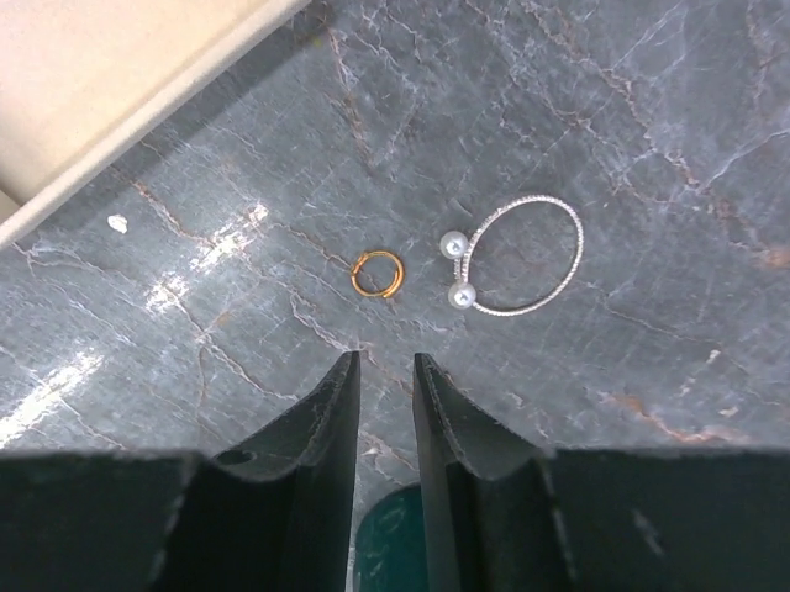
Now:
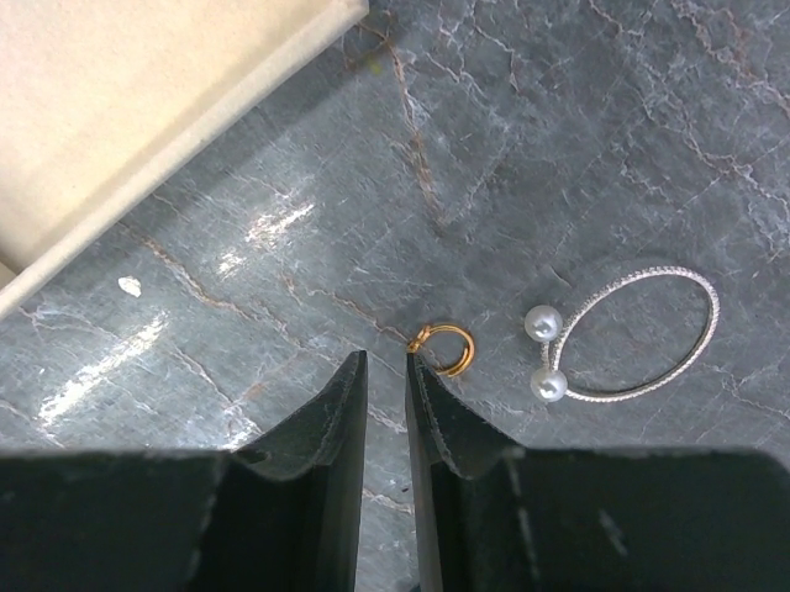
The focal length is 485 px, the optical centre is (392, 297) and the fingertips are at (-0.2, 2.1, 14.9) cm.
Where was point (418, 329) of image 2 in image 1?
[357, 256]
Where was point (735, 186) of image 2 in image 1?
[581, 135]
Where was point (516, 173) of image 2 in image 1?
[424, 124]
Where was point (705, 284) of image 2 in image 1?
[570, 211]
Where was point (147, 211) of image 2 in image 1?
[136, 156]
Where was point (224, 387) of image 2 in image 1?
[196, 317]
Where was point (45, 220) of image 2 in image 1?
[50, 161]
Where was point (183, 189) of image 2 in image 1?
[167, 137]
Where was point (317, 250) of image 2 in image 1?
[275, 189]
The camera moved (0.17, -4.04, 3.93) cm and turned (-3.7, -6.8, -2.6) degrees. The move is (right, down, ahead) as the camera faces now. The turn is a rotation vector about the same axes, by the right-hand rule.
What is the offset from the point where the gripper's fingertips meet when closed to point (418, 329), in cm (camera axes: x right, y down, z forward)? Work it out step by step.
Same point in image 1: (357, 256)
Lens distortion: small
Without the rotation = (357, 256) rotated by (3.7, 6.8, 2.6) degrees = (417, 224)
Parallax in y = 224 − 329 = -105 px
Pixels from centre = 224 − 297 = -73 px
Depth = (focal length × move down − pixels from centre × move ahead) / parallax = (485 × (-4.04) − (-73) × 3.93) / (-105) = (-1959.4 − (-286.89)) / (-105) = -1672.51 / (-105) = 15.9 cm
Right of the camera = (x − centre x) × depth / focal length = (418 − 392) × 15.9 / 485 = 0.9 cm
Down from the camera = (y − centre y) × depth / focal length = (329 − 297) × 15.9 / 485 = 1.0 cm
From the fingertips = (right, down, depth) − fingertips = (0.9, 1.0, 15.9) − (-0.2, 2.1, 14.9) = (1.1, -1.1, 1.0) cm
Between the fingers? maybe
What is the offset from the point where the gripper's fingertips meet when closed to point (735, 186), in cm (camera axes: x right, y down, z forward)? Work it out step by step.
Same point in image 1: (581, 135)
Lens distortion: small
Without the rotation = (581, 135) rotated by (3.7, 6.8, 2.6) degrees = (665, 100)
Parallax in y = 100 − 186 = -86 px
Pixels from centre = 100 − 297 = -197 px
Depth = (focal length × move down − pixels from centre × move ahead) / parallax = (485 × (-4.04) − (-197) × 3.93) / (-86) = (-1959.4 − (-774.21)) / (-86) = -1185.19 / (-86) = 13.8 cm
Right of the camera = (x − centre x) × depth / focal length = (735 − 392) × 13.8 / 485 = 9.8 cm
Down from the camera = (y − centre y) × depth / focal length = (186 − 297) × 13.8 / 485 = -3.2 cm
From the fingertips = (right, down, depth) − fingertips = (9.8, -3.2, 13.8) − (-0.2, 2.1, 14.9) = (10.0, -5.3, -1.1) cm
Between the fingers? no
